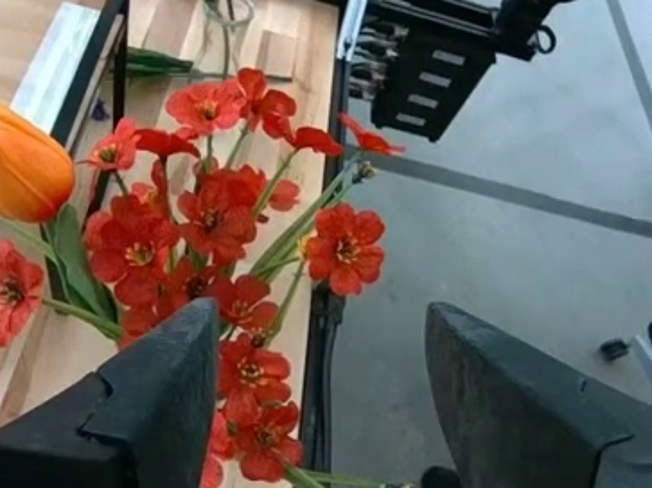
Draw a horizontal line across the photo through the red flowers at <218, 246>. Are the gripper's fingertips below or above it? Below
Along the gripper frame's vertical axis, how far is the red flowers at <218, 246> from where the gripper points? 0.034 metres down
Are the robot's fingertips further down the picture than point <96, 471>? No
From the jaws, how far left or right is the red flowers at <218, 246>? 0.035 metres to the left
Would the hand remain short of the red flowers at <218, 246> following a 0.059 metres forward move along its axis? Yes
